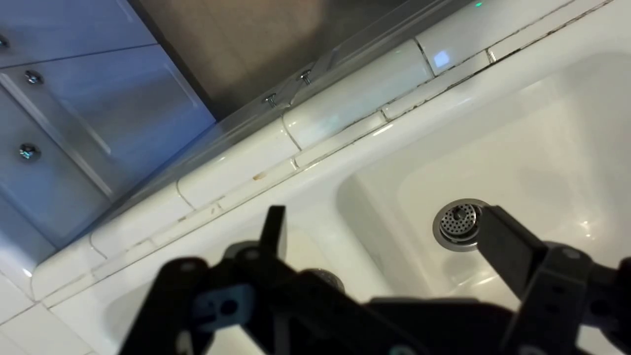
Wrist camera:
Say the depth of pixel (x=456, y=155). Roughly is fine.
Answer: The depth is 61 cm.
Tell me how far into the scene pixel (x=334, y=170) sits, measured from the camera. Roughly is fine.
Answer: It's about 42 cm away.
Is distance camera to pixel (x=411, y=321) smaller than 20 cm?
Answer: yes
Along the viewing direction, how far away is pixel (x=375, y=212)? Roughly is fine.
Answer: Pixel (x=375, y=212) sits about 63 cm away.
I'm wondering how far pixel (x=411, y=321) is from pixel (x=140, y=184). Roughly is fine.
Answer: roughly 83 cm
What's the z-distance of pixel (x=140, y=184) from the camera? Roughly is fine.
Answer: That's 80 cm.
